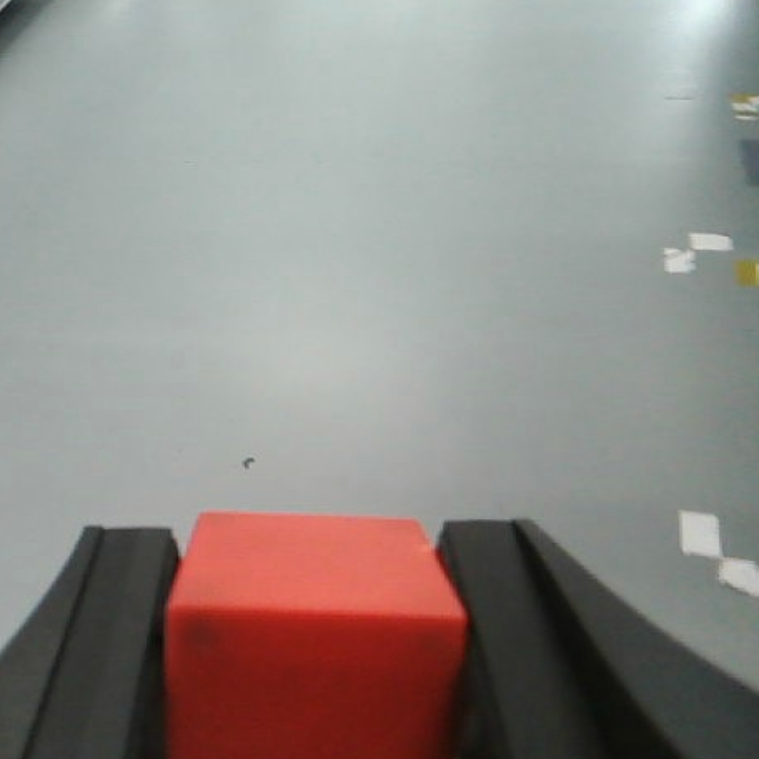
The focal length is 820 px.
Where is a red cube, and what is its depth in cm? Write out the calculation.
Pixel: (313, 651)
Edge pixels: (165, 647), (465, 647)
Span in pixels = 465 - 165 = 300 px
Actual span ≈ 3.6 cm
Depth = focal length × actual span / span in pixels = 820 × 3.6 / 300 = 9.8 cm
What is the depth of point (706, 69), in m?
2.402
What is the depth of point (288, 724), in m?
0.103
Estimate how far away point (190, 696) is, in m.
0.103
